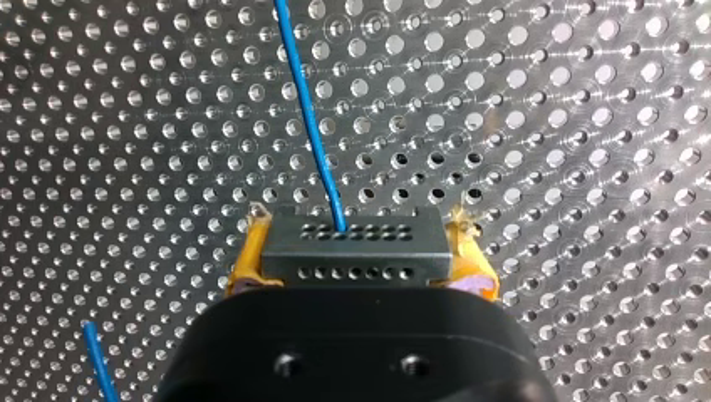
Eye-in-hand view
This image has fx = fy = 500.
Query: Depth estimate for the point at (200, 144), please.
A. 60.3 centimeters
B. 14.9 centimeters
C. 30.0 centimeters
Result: C
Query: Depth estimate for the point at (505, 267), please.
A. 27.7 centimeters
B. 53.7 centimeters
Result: A
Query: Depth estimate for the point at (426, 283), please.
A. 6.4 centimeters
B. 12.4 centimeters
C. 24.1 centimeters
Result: B
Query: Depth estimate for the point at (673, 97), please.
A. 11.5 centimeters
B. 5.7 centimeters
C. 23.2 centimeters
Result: C
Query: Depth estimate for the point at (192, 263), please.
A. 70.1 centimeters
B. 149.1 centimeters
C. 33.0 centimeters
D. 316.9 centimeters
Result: C
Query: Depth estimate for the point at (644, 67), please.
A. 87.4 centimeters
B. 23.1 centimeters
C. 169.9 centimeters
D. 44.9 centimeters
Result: B
